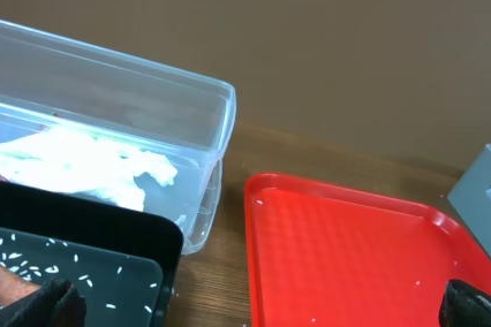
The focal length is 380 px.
How far are the gripper fingertips from the black tray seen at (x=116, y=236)?
Answer: Estimated at 241 mm.
